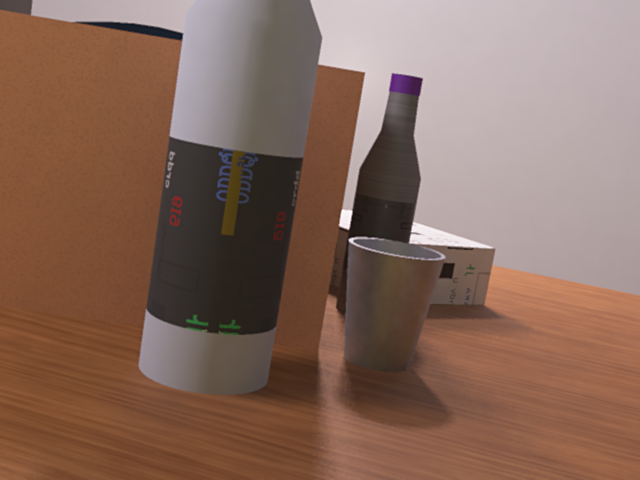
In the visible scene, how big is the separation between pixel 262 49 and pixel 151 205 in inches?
7.48

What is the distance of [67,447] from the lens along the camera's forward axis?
42.4 centimetres

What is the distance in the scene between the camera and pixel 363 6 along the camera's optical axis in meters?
4.039

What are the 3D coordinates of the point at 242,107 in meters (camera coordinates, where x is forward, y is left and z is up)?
(0.503, 0.046, 0.079)

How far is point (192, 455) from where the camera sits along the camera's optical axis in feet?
1.440

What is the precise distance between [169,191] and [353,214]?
30.0 centimetres

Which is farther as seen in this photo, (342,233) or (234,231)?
(342,233)

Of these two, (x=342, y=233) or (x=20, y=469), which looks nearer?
(x=20, y=469)

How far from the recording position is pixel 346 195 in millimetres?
4177

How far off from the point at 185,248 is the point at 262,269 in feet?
0.164

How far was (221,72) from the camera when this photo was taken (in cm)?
50.1

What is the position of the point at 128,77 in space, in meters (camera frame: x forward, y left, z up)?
(0.622, 0.142, 0.120)

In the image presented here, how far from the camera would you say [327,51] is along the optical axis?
4078 millimetres

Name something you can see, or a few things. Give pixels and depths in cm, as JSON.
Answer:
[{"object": "bottle", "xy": [388, 176], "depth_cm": 77.4}]

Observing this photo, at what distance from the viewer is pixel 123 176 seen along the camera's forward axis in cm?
63.3

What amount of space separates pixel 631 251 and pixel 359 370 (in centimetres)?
383.1

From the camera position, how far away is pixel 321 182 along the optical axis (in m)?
0.645

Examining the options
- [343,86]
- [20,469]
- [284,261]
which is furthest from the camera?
[343,86]
